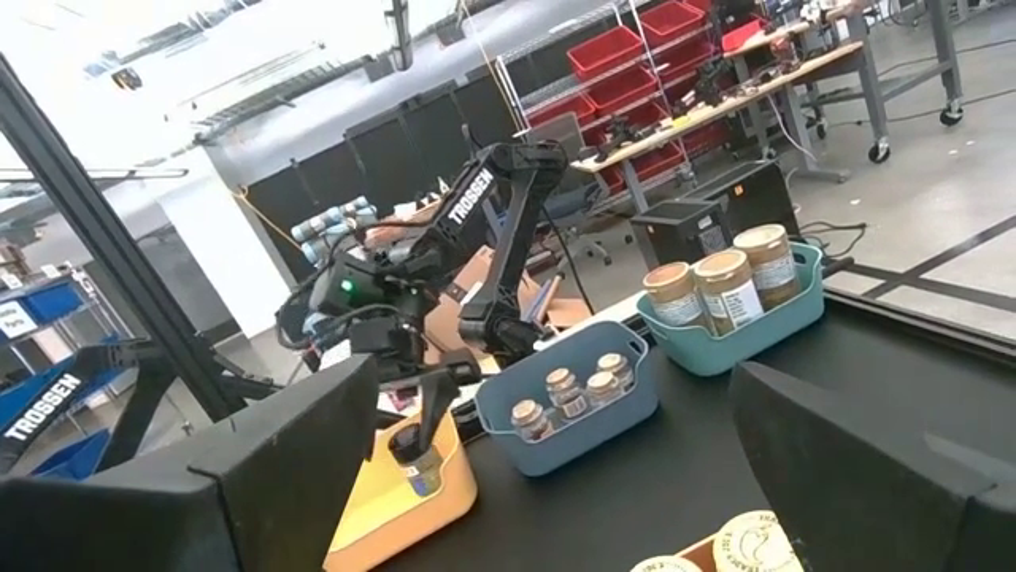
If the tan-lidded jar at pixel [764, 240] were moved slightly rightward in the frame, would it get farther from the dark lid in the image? yes
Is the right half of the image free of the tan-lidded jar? no
